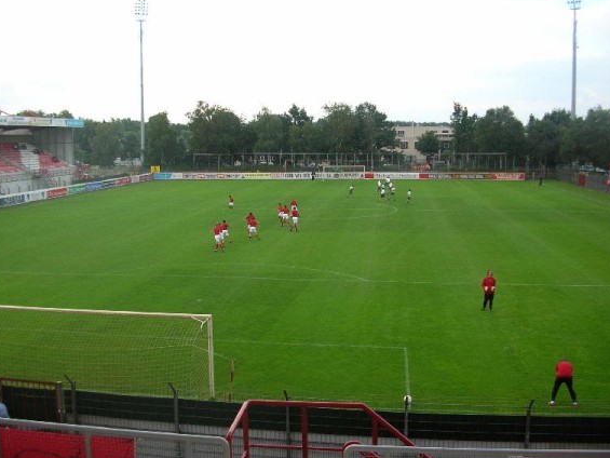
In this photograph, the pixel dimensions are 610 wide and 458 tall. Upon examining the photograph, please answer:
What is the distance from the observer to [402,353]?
16912 millimetres

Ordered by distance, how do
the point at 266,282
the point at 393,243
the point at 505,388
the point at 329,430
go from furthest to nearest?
the point at 393,243 > the point at 266,282 > the point at 505,388 > the point at 329,430

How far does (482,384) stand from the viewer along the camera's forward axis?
1494 centimetres

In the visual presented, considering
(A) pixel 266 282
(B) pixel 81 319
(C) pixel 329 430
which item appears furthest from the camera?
(A) pixel 266 282

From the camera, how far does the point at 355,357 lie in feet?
54.8

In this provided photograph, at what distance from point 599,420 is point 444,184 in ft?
209

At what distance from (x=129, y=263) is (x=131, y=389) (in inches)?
562

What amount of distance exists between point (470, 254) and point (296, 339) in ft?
47.7

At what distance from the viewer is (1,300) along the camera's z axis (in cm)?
2208

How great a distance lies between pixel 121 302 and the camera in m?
21.7

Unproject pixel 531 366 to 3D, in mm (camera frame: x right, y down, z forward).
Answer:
(5781, 3511, 16068)

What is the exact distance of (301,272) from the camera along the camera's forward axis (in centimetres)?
2621

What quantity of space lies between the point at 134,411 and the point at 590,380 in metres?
10.7

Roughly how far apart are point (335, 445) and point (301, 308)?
1080 centimetres

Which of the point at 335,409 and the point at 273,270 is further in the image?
the point at 273,270

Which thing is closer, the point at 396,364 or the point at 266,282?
the point at 396,364

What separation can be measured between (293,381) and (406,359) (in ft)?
10.8

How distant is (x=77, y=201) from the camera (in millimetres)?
55988

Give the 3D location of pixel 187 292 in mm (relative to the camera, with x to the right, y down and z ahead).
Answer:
(-4330, 2324, 23046)

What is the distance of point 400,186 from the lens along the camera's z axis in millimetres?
68962

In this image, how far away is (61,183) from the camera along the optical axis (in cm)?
6717

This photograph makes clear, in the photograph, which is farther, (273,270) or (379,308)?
(273,270)

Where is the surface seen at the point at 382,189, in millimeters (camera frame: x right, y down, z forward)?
(6677, -3385, 53961)
